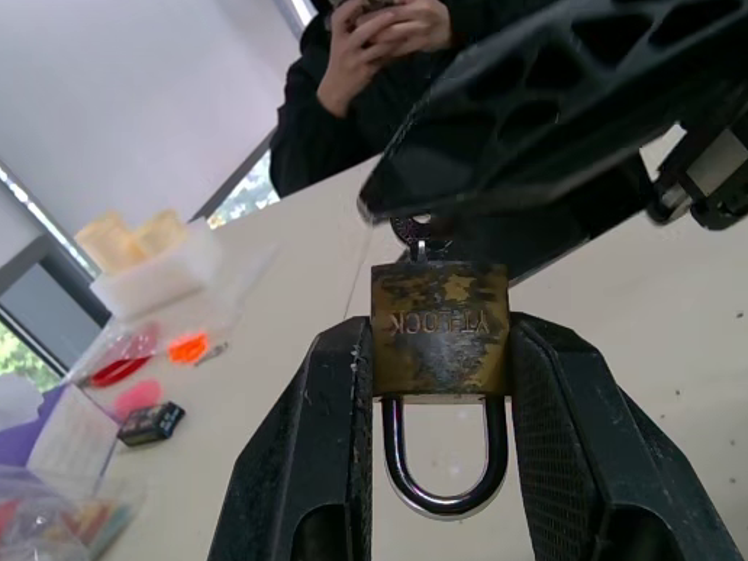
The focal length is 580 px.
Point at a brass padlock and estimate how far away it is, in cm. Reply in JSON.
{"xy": [439, 312], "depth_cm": 9.7}
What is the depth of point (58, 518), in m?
0.31
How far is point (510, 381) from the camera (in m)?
0.10
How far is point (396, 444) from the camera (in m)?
0.10
